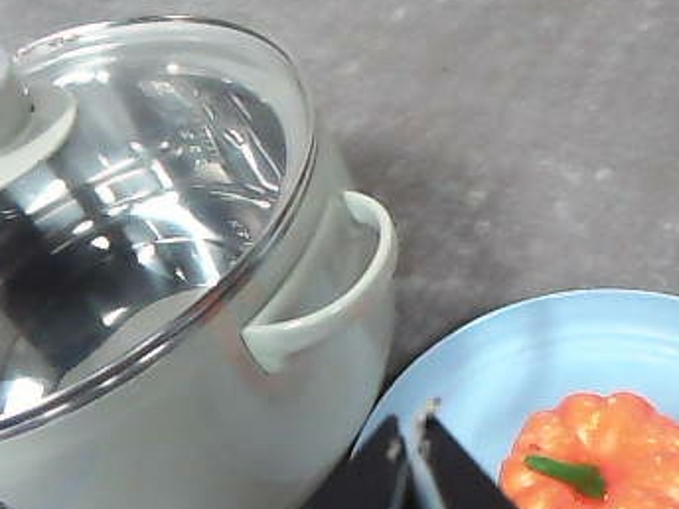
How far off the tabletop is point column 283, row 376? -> Roughly 9.1 centimetres.
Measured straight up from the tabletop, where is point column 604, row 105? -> Roughly 0.0 centimetres.
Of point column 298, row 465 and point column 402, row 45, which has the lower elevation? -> Point column 402, row 45.
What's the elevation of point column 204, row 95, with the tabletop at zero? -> Roughly 11.4 centimetres.
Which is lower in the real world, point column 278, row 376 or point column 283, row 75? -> Point column 278, row 376.
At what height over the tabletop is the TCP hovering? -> Roughly 22.1 centimetres.
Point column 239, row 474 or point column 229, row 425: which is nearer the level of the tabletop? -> Point column 239, row 474.
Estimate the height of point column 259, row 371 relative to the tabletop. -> Roughly 10.2 centimetres.
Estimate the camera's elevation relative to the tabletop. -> Roughly 33.2 centimetres.
